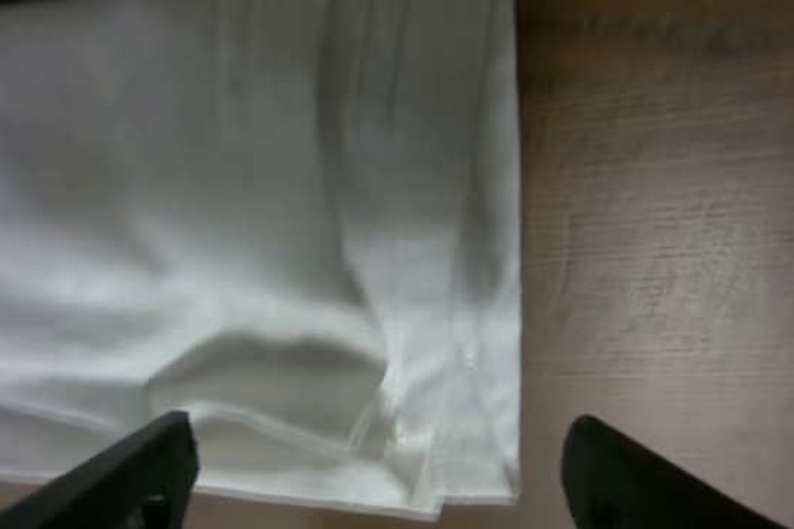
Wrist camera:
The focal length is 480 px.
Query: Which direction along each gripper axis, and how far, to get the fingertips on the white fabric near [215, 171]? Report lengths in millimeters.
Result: left: 41, then up: 43, then forward: 45
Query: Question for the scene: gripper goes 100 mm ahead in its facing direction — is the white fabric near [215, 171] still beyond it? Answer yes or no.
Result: No.
